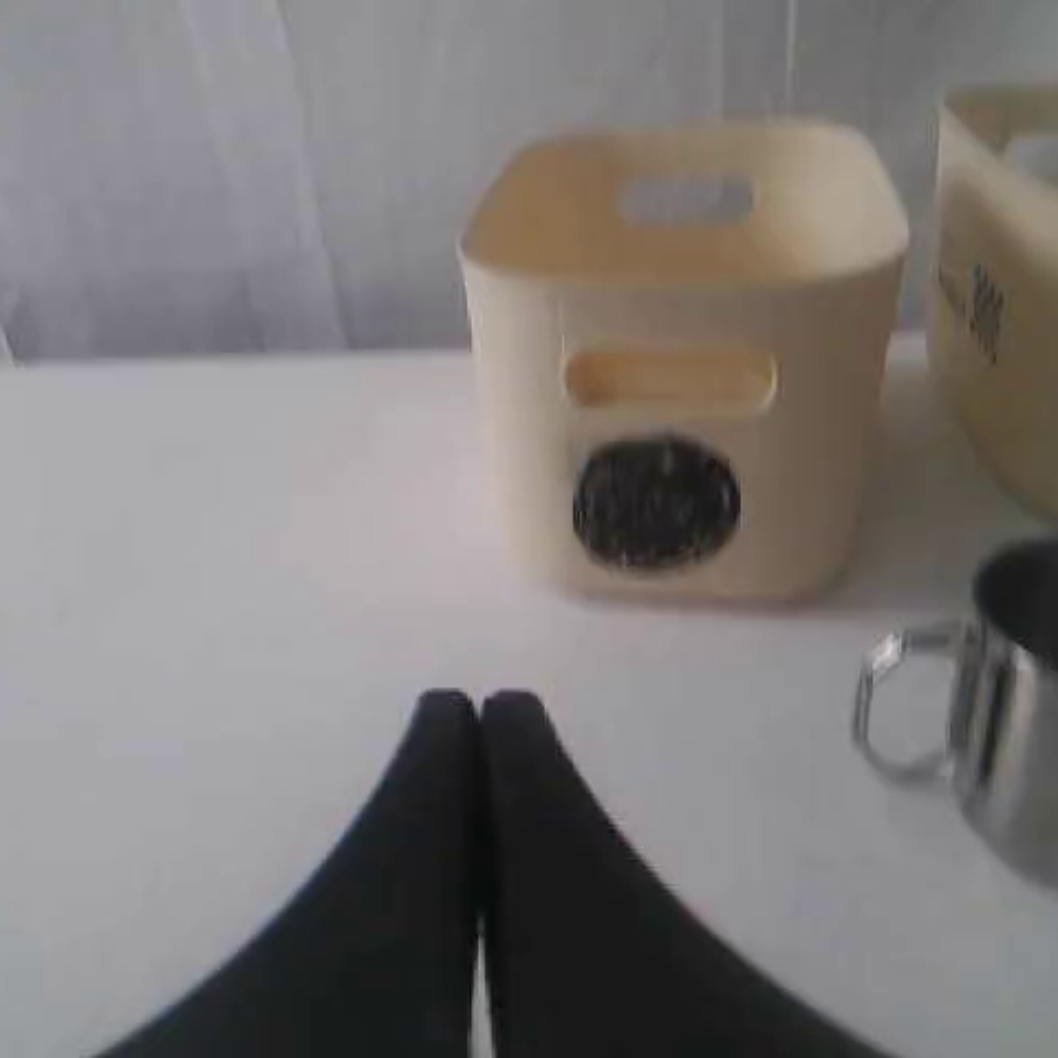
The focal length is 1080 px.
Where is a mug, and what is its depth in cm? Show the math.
Position in the image: (1056, 754)
Edge pixels: (1011, 547), (1011, 865)
Size in pixels = 865 - 547 = 318 px
Actual size: about 10.0 cm
Distance from the camera = focal length * actual size / size in pixels = 1080 * 10.0 / 318 = 34.0 cm
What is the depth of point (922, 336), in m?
0.689
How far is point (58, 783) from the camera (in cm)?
40.5
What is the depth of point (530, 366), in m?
0.419
